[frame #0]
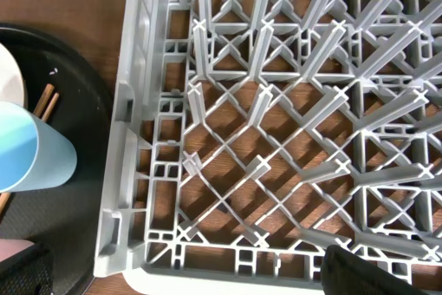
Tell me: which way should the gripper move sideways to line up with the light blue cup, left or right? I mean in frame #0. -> left
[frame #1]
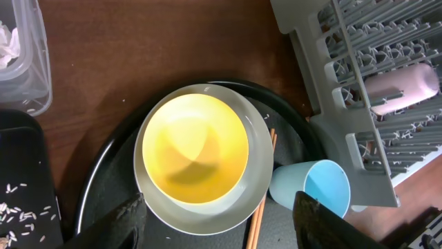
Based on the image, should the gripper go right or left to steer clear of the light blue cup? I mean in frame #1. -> left
